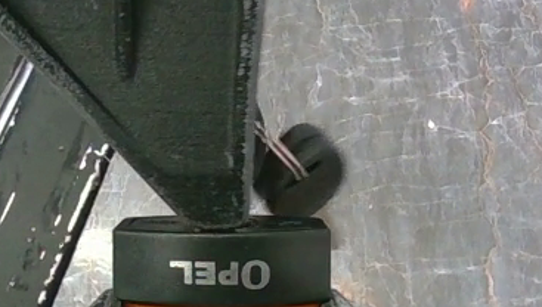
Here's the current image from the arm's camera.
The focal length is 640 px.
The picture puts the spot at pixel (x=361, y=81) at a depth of 0.362 metres.
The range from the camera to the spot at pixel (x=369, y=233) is 0.319 metres.
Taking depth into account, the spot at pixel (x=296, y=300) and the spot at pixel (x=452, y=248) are 0.204 metres apart.
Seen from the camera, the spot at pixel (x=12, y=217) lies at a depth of 0.327 metres.
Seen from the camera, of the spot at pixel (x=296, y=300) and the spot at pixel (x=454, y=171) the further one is the spot at pixel (x=454, y=171).
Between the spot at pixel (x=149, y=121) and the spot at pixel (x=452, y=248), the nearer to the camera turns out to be the spot at pixel (x=149, y=121).
